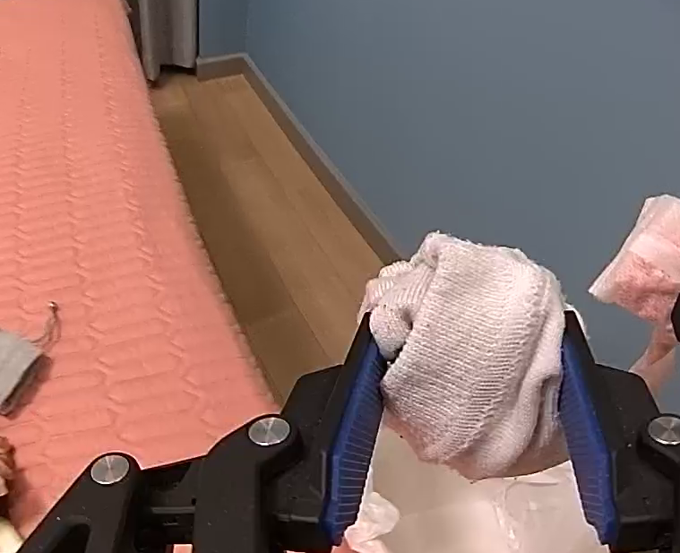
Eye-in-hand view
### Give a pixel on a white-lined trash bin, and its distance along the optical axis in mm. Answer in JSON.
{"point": [485, 549], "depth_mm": 521}

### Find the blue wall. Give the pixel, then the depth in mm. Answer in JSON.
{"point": [638, 66], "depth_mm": 535}

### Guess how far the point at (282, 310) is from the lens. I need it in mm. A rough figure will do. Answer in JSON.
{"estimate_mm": 1157}

